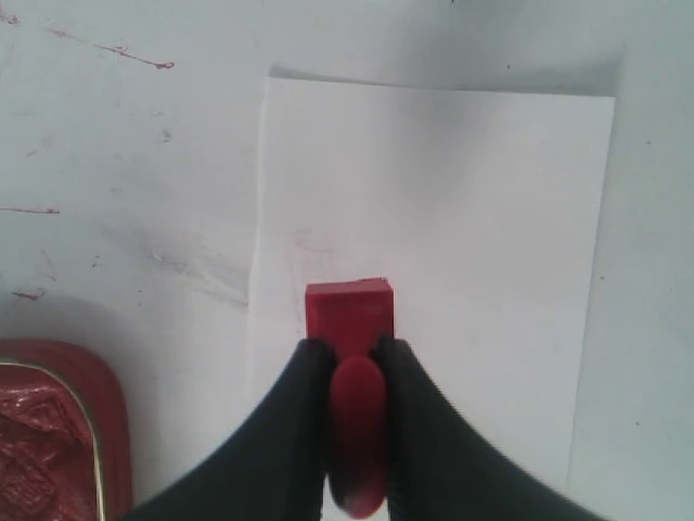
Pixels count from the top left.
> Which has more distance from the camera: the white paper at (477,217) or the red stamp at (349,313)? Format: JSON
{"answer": "white paper"}
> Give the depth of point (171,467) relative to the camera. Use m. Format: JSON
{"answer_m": 0.177}
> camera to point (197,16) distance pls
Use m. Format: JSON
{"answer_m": 0.168}
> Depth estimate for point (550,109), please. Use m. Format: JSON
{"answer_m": 0.169}
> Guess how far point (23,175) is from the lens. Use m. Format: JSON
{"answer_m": 0.171}
